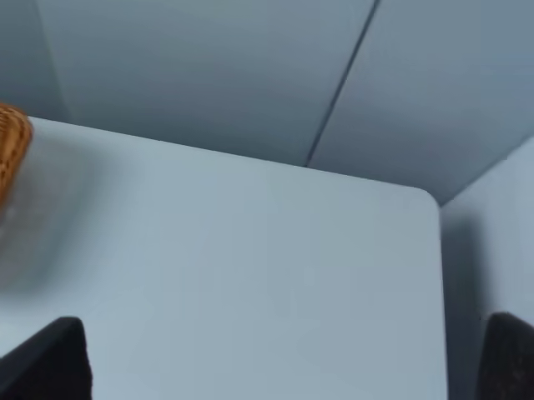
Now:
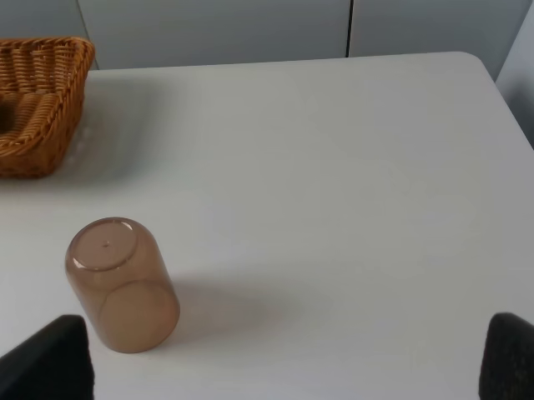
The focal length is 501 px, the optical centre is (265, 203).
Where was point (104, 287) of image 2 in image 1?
out of view
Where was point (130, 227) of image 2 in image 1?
out of view
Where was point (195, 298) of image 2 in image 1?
out of view
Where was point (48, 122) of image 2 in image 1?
out of view
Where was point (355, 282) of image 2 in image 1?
out of view
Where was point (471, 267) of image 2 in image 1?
out of view
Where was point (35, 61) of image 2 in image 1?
out of view
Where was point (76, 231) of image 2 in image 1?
out of view
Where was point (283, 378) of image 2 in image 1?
out of view
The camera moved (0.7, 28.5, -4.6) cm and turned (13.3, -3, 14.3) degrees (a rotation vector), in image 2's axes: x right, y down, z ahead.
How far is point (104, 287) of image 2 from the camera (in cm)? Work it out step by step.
In image 1: out of view, so can't triangulate
Estimated depth ≈ 33.7 cm
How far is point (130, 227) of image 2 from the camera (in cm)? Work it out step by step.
In image 1: out of view, so can't triangulate
Estimated depth ≈ 35.8 cm
